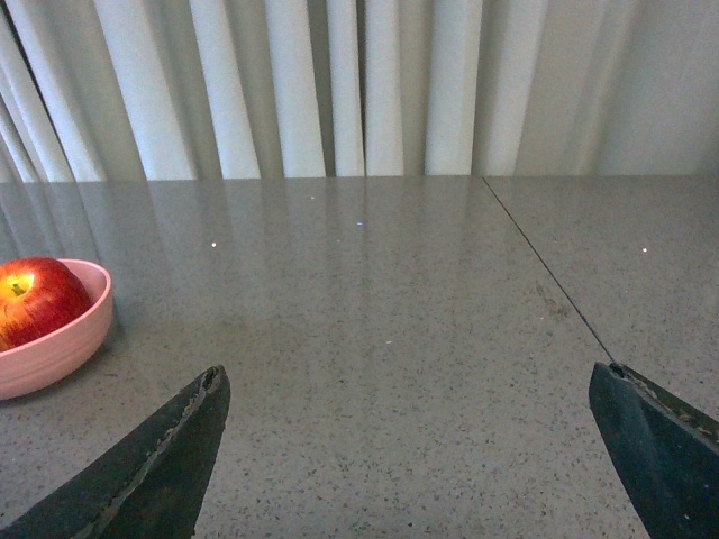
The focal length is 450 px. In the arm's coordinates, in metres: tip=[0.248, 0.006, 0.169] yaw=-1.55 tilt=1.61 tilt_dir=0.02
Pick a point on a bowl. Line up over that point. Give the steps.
Bowl: pixel (56, 343)
Going straight down, the gripper lands: below the image
Gap right in the image ≈ -0.207 m
Gap up in the image ≈ 0.154 m
Image right, in the arm's axes = (cos(yaw), sin(yaw)) = (cos(-1.55), sin(-1.55)) = (0.021, -1.000)
Image up, in the arm's axes = (-sin(yaw), cos(yaw)) = (1.000, 0.021)
Move = gap right × image right + gap up × image up = -0.207 × (0.021, -1.000) + 0.154 × (1.000, 0.021) = (0.150, 0.210) m
Target = tip + move = (0.248, 0.006) + (0.150, 0.210) = (0.398, 0.216) m
Distance to move = √(0.150² + 0.210²) = 0.258 m
Already lined up (within 0.02 m)? 0.258 ≥ 0.02, so no
